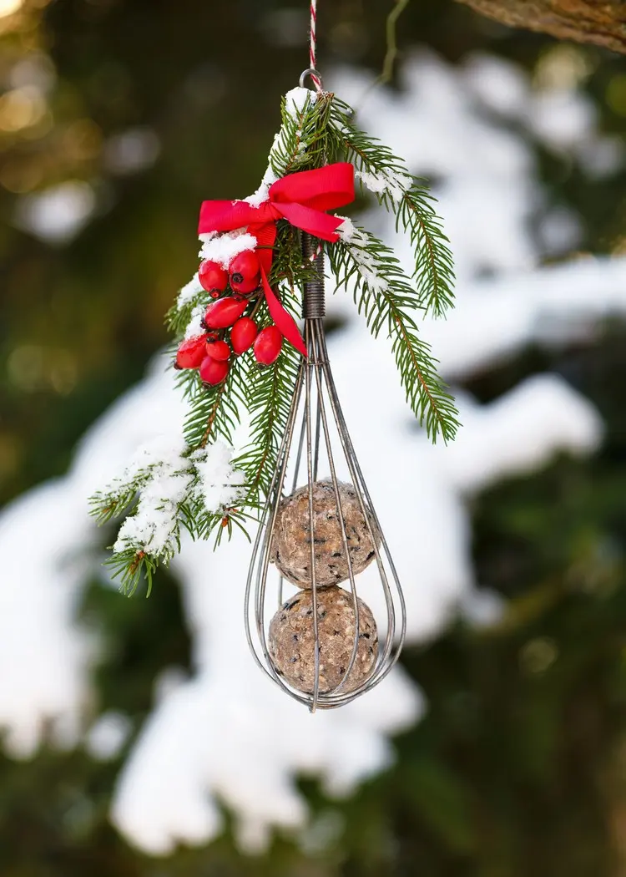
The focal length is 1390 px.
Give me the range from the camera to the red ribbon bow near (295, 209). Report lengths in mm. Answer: approx. 664 millimetres
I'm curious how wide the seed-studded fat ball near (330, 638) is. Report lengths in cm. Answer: approx. 5.7 centimetres
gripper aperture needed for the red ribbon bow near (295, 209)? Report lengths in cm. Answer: approx. 7.1 centimetres
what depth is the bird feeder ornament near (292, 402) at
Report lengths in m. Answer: approx. 0.708 metres
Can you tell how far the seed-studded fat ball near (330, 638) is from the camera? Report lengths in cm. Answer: approx. 72.4 centimetres
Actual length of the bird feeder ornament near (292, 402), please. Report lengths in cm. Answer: approx. 34.0 centimetres
